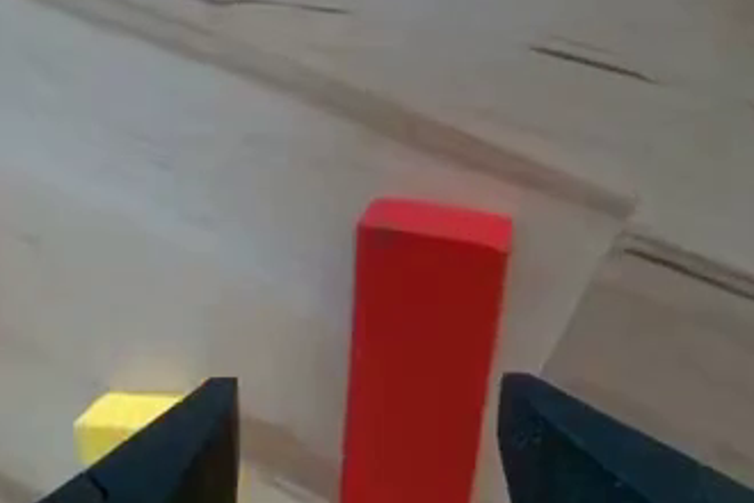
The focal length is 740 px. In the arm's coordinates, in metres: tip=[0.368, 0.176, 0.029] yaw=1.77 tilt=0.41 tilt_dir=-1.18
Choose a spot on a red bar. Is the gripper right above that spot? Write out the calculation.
Red bar: pixel (416, 396)
Where the gripper would land: (423, 331)
Gap right in the image ≈ -0.001 m
Gap up in the image ≈ -0.013 m
Image right, in the arm's axes = (cos(yaw), sin(yaw)) = (cos(1.77), sin(1.77)) = (-0.198, 0.980)
Image up, in the arm's axes = (-sin(yaw), cos(yaw)) = (-0.980, -0.198)
Move = gap right · image right + gap up · image up = -0.001 · (-0.198, 0.980) + (-0.013) · (-0.980, -0.198) = (0.013, 0.002) m
Goal = tip + move = (0.368, 0.176) + (0.013, 0.002) = (0.381, 0.178) m
Length of the move = √(0.013² + 0.002²) = 0.013 m
Lined up (within 0.02 m)? 0.013 < 0.02, so yes
